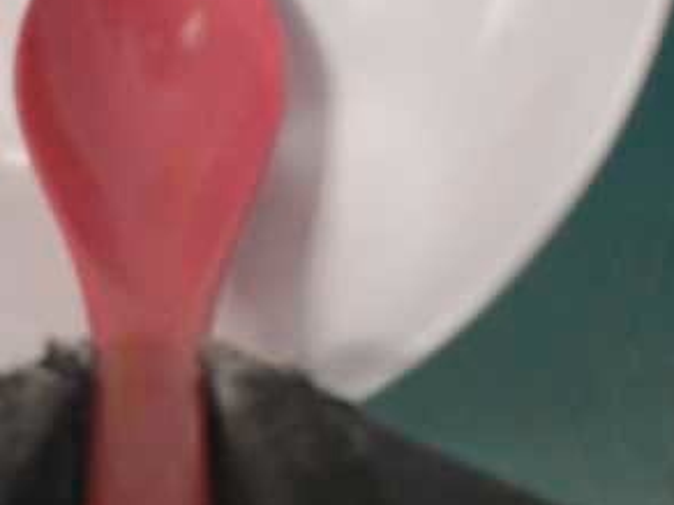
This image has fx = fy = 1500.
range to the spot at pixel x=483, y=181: 17.8cm.
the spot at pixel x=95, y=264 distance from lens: 17.2cm.
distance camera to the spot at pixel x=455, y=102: 18.9cm.
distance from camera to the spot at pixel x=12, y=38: 22.5cm.
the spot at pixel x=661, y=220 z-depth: 24.7cm.
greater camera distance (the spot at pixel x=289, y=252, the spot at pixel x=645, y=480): The spot at pixel x=645, y=480.
